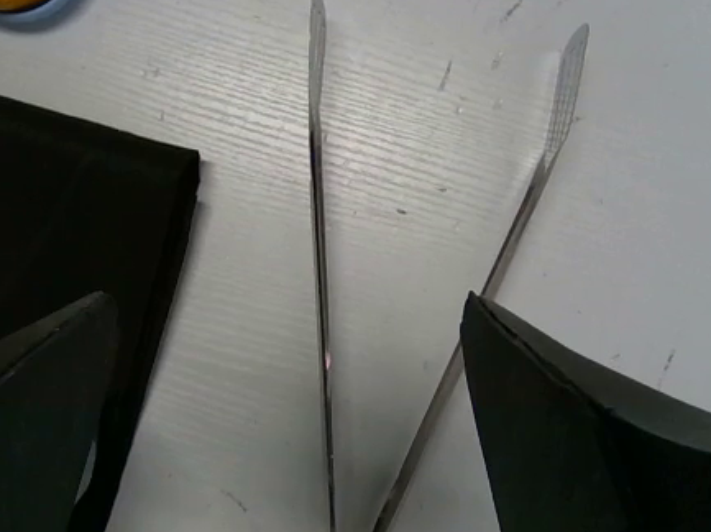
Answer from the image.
Q: Say the depth of the spot at column 250, row 82. A rough figure will do. Answer in a sentence.
A: The photo places the spot at column 250, row 82 at a depth of 31 cm.
Q: Depth reading at the spot at column 140, row 109? A rough figure will do. Answer in a sentence.
A: The camera depth at the spot at column 140, row 109 is 31 cm.
Q: Between the spot at column 559, row 350 and the spot at column 87, row 427, how far is it? A rough figure will do. Answer in a sentence.
A: The spot at column 87, row 427 and the spot at column 559, row 350 sit about 9 cm from each other.
Q: Between the spot at column 549, row 522 and the spot at column 677, row 176, how much farther out is the latter? A rough figure will do. Answer in a sentence.
A: The camera's distance to the spot at column 677, row 176 is greater than its distance to the spot at column 549, row 522 by 21 cm.
Q: From where the camera stands, is the spot at column 132, row 253 or the spot at column 87, row 427 closer? Answer in a sentence.
A: When the spot at column 132, row 253 and the spot at column 87, row 427 are compared by distance to the camera, the closer is the spot at column 87, row 427.
Q: What's the z-distance of the spot at column 559, row 350 from the camera? A rough figure will do. Answer in a sentence.
A: The spot at column 559, row 350 has a depth from the camera of 11 cm.
